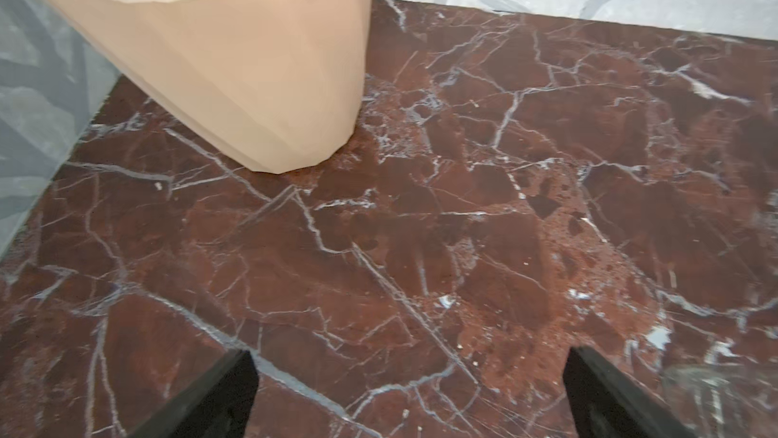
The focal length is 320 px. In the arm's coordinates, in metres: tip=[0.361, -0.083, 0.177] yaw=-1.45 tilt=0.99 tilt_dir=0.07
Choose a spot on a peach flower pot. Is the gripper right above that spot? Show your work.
Peach flower pot: at (246, 57)
Where the gripper would land: (394, 375)
Offset right in the picture ≈ -0.085 m
Offset up in the picture ≈ 0.137 m
Picture right, in the arm's axes = (cos(yaw), sin(yaw)) = (cos(-1.45), sin(-1.45)) = (0.121, -0.993)
Picture up, in the arm's axes = (-sin(yaw), cos(yaw)) = (0.993, 0.121)
Move = offset right * picture right + offset up * picture up = -0.085 * (0.121, -0.993) + 0.137 * (0.993, 0.121) = (0.126, 0.101) m
New position = tip + move = (0.361, -0.083) + (0.126, 0.101) = (0.487, 0.018) m
Distance to move = sqrt(0.126^2 + 0.101^2) = 0.161 m
Lined up (within 0.02 m)? 0.161 >= 0.02, so no
